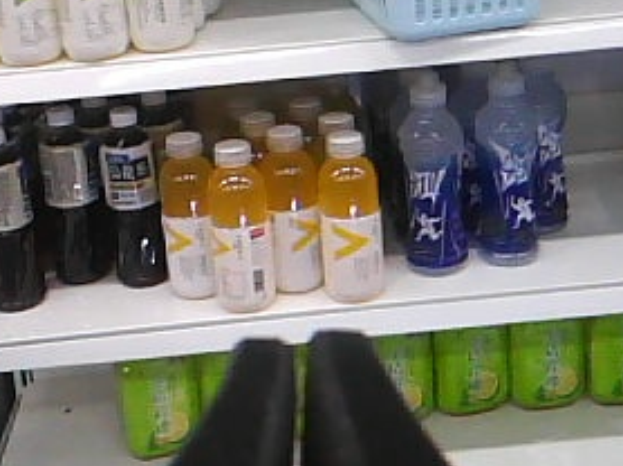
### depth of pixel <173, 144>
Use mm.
1184 millimeters

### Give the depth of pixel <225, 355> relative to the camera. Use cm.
133.9 centimeters

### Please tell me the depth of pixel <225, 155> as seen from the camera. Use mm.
1146 millimeters

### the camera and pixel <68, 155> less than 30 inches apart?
no

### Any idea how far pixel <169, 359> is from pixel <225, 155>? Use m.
0.325 meters

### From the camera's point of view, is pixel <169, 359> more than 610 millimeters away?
yes

